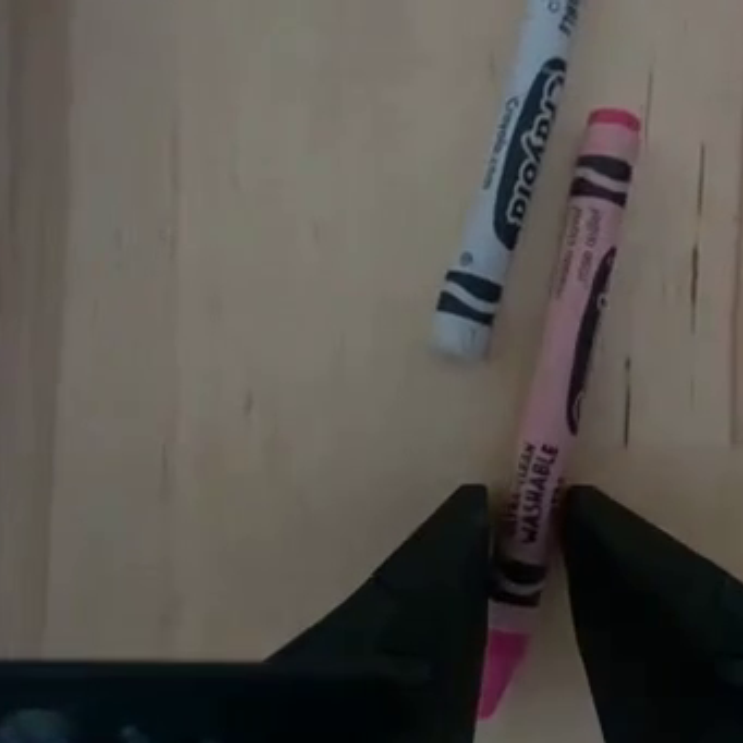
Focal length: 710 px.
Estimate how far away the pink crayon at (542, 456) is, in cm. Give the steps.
Actual size: about 8.0 cm
Endpoints: (486, 718), (617, 109)
Size in pixels = sqrt((617 - 486)^2 + (718 - 109)^2) = 623 px
Distance = focal length * actual size / size in pixels = 710 * 8.0 / 623 = 9.1 cm
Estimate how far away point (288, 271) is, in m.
0.10
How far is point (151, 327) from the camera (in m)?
0.10
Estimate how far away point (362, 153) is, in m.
0.09
